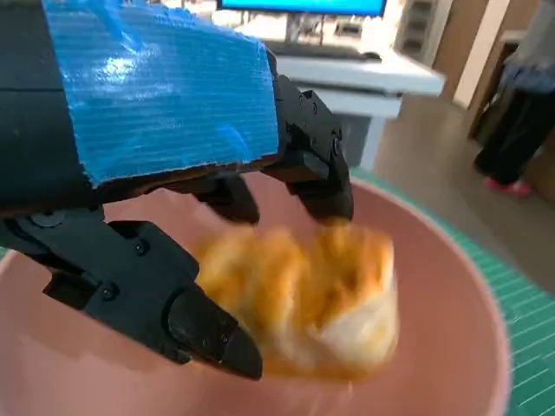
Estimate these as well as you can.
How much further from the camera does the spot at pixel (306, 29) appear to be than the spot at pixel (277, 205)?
97.0 centimetres.
